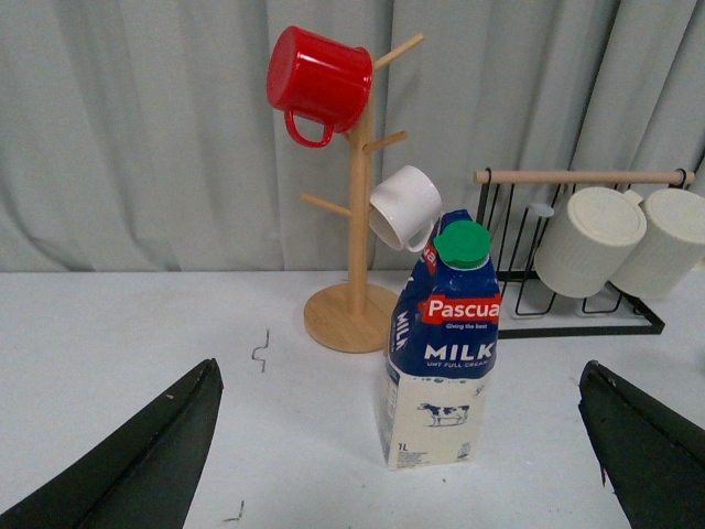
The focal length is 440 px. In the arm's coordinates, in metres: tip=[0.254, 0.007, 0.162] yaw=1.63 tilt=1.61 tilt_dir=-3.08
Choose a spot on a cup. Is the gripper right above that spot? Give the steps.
Cup: at (320, 77)
Spot straight below the gripper: below the image
Error right in the image ≈ -0.037 m
Error up in the image ≈ 0.296 m
Image right, in the arm's axes = (cos(yaw), sin(yaw)) = (cos(1.63), sin(1.63)) = (-0.059, 0.998)
Image up, in the arm's axes = (-sin(yaw), cos(yaw)) = (-0.998, -0.059)
Move = error right · image right + error up · image up = -0.037 · (-0.059, 0.998) + 0.296 · (-0.998, -0.059) = (-0.293, -0.054) m
Target = tip + move = (0.254, 0.007) + (-0.293, -0.054) = (-0.039, -0.047) m
Length of the move = √((-0.293)² + (-0.054)²) = 0.298 m
Lined up (within 0.02 m)? 0.298 ≥ 0.02, so no
